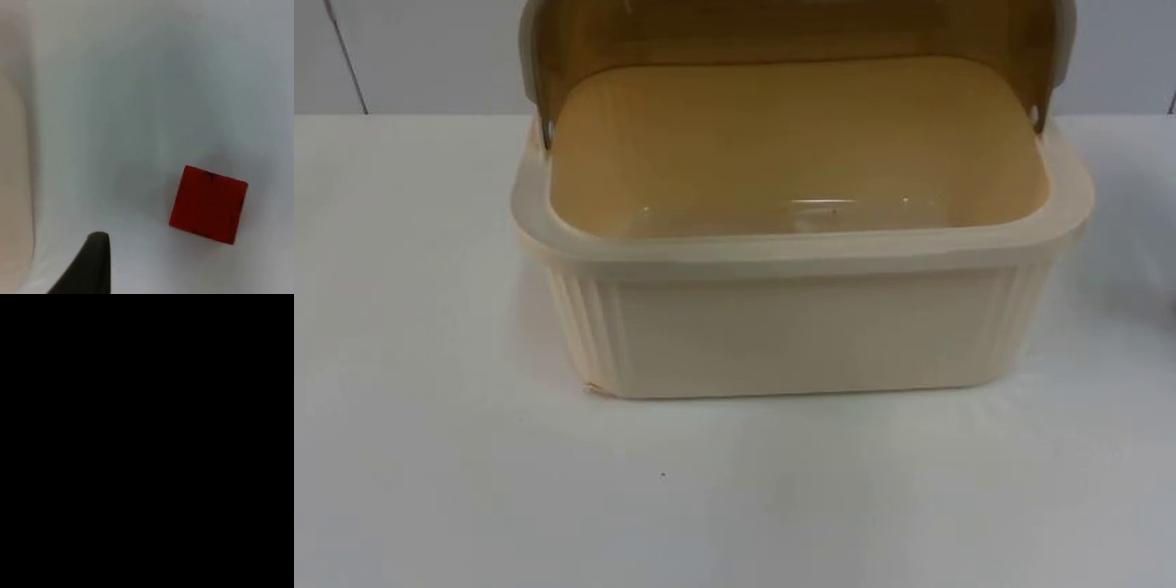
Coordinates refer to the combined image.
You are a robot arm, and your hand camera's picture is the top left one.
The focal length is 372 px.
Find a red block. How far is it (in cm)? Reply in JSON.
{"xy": [209, 205], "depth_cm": 28.1}
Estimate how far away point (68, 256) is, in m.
0.33
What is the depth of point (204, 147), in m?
0.34
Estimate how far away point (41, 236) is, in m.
0.34
